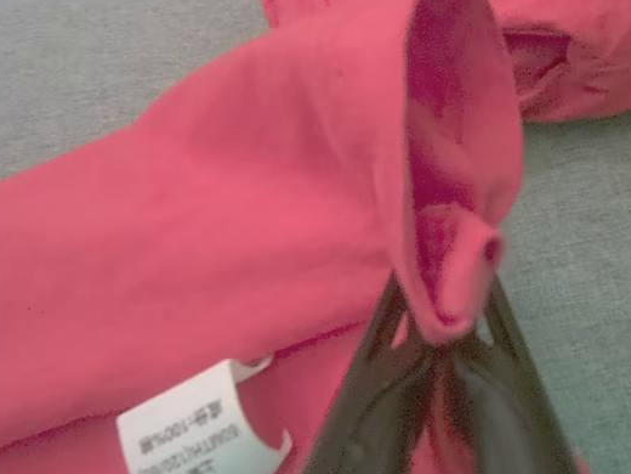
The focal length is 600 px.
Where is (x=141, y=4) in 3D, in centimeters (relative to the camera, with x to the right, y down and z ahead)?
(-7.1, -9.7, 26.3)

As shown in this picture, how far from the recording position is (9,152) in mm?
233

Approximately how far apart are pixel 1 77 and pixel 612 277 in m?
0.237

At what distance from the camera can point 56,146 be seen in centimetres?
23.0

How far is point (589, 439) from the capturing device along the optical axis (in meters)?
0.150

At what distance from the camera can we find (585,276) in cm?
16.8

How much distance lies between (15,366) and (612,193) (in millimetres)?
178

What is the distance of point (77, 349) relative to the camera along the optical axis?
0.552ft

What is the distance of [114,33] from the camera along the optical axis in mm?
256

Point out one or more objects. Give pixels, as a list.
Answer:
- white label [205,455]

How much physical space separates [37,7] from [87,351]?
6.96 inches

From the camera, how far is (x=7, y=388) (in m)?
0.171

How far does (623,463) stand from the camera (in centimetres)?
14.6

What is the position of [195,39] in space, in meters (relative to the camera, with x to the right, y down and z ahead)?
(-0.046, -0.077, 0.245)
